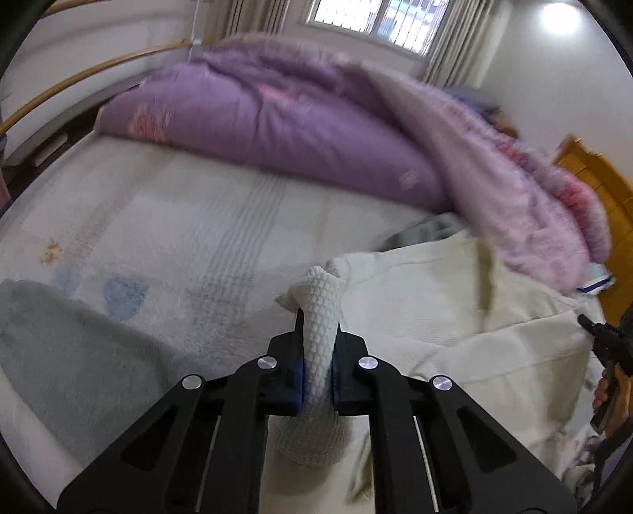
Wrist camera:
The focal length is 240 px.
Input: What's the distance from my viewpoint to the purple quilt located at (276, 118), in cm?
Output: 32.8 cm
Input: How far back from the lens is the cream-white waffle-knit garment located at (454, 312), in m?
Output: 0.232 m
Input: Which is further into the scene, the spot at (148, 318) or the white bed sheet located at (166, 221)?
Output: the white bed sheet located at (166, 221)
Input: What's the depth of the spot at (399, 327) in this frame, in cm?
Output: 19.9 cm
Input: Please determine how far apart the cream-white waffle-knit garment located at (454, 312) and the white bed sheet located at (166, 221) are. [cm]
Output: 33.6 cm
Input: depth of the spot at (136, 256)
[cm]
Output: 19.6 cm
